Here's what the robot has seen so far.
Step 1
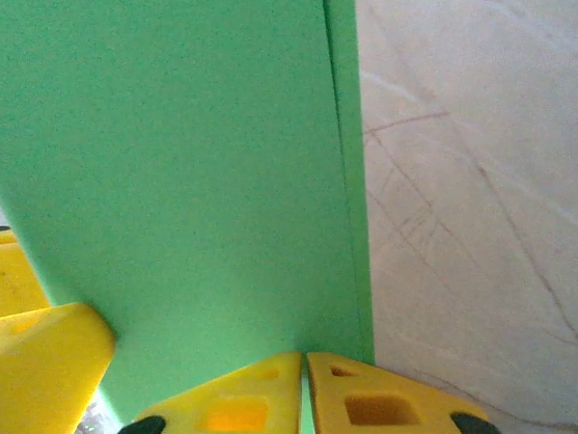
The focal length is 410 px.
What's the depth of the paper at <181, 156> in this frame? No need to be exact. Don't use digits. Eight centimetres
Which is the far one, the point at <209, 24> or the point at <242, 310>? The point at <242, 310>
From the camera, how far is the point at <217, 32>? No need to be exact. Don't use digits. Six centimetres
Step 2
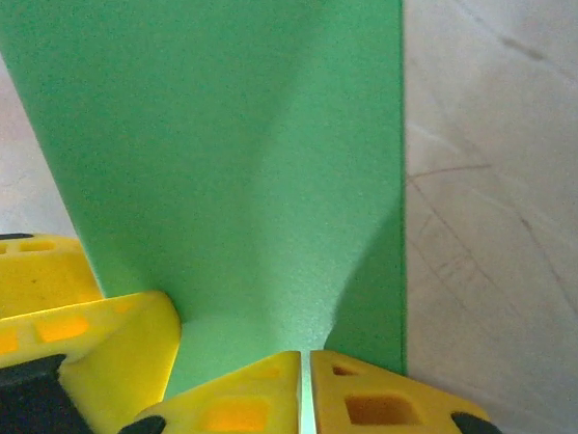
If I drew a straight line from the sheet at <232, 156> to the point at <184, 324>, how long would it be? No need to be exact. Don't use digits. Six centimetres
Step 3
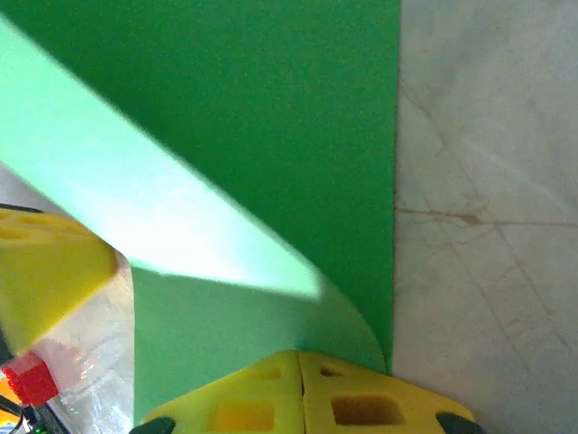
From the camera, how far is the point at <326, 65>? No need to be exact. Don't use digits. Six centimetres
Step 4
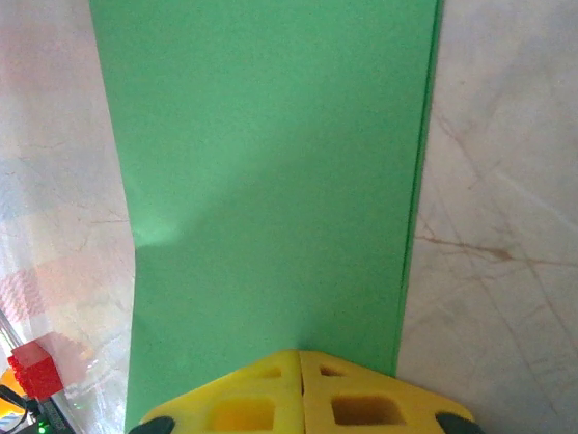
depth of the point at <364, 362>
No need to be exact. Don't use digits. Seven centimetres
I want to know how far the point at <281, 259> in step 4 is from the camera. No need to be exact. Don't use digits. Eight centimetres
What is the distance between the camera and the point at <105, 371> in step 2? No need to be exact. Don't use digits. Eight centimetres
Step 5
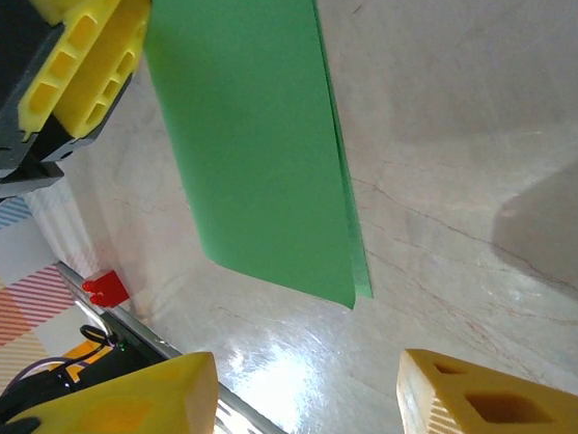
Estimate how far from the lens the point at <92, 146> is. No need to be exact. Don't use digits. Twenty-eight centimetres
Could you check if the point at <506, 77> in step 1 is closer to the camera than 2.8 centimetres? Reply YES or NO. NO
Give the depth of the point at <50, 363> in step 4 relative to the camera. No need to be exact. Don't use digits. Thirty-two centimetres
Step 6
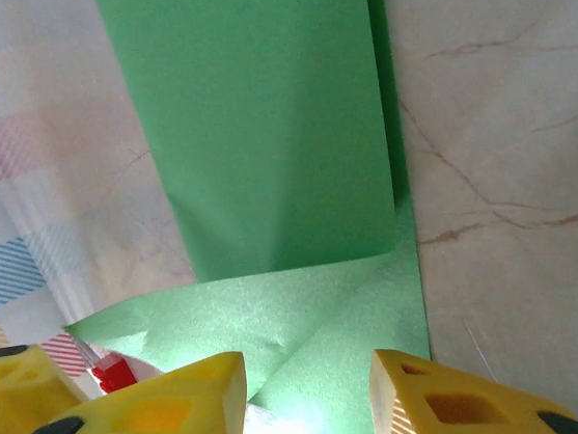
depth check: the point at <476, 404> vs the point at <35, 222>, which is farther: The point at <35, 222>
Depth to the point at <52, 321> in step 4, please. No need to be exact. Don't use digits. Twenty-seven centimetres
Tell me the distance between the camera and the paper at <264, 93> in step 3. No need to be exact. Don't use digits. Seven centimetres
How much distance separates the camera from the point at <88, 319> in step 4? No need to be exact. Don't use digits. Twenty centimetres
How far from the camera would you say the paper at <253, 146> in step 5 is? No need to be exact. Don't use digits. Fifteen centimetres
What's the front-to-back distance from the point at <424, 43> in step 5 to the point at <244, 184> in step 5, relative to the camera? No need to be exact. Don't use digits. Eight centimetres
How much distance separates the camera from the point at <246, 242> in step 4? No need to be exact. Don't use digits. Nine centimetres
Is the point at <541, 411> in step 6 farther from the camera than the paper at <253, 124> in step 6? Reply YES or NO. NO
